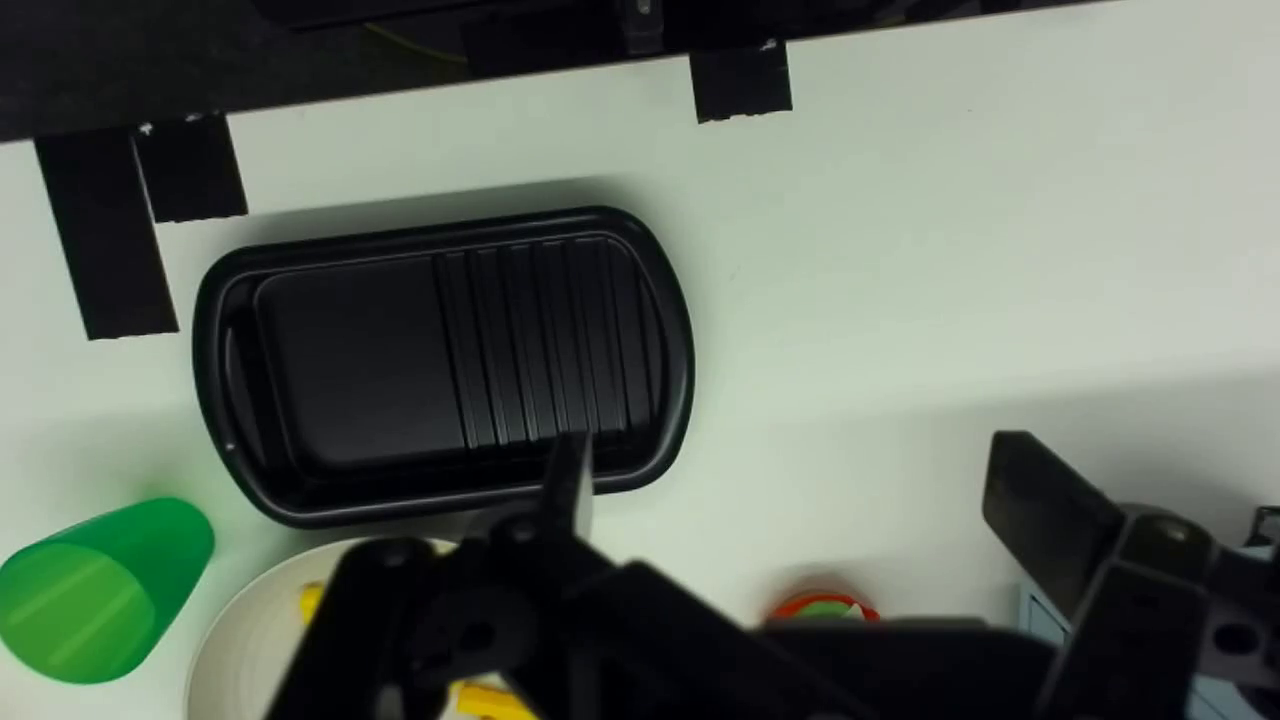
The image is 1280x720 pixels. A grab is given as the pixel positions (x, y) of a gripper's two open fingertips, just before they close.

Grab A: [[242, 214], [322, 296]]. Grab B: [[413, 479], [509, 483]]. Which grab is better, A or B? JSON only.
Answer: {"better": "A", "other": "too_narrow"}

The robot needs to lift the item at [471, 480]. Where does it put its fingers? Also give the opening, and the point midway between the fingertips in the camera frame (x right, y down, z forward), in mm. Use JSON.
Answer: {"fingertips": [[445, 438], [477, 523]], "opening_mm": 55, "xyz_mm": [-104, 68, 419]}

